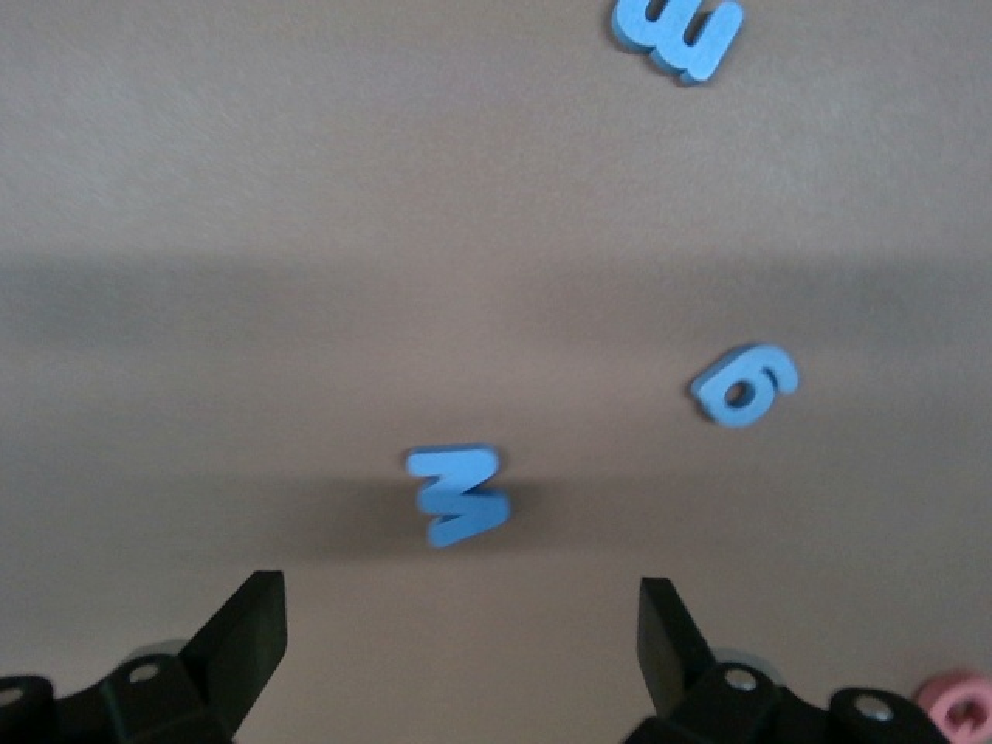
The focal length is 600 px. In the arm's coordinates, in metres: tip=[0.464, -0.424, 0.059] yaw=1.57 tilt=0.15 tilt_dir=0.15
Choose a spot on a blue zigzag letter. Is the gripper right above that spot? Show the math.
Blue zigzag letter: at (459, 496)
Where the gripper would land: (469, 509)
Gap right in the image ≈ -0.003 m
Gap up in the image ≈ 0.005 m
Image right, in the arm's axes = (cos(yaw), sin(yaw)) = (cos(1.57), sin(1.57)) = (0.001, 1.000)
Image up, in the arm's axes = (-sin(yaw), cos(yaw)) = (-1.000, 0.001)
Move = gap right × image right + gap up × image up = -0.003 × (0.001, 1.000) + 0.005 × (-1.000, 0.001) = (-0.005, -0.003) m
Target = tip + move = (0.464, -0.424) + (-0.005, -0.003) = (0.459, -0.427) m
Length of the move = √((-0.005)² + (-0.003)²) = 0.006 m
Lined up (within 0.02 m)? 0.006 < 0.02, so yes
